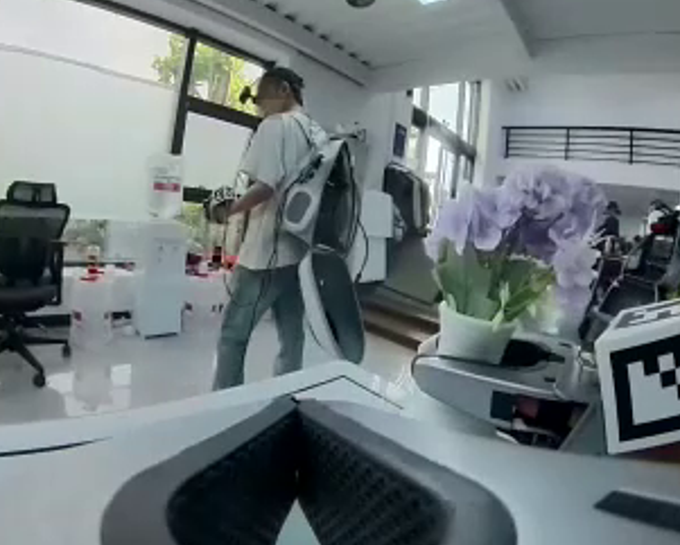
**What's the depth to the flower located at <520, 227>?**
I'd estimate 22 cm.

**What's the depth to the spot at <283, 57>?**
I'd estimate 297 cm.

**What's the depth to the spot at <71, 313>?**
I'd estimate 176 cm.

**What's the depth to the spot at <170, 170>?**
I'd estimate 208 cm.

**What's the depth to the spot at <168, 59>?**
I'd estimate 235 cm.

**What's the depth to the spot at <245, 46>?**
I'd estimate 274 cm.

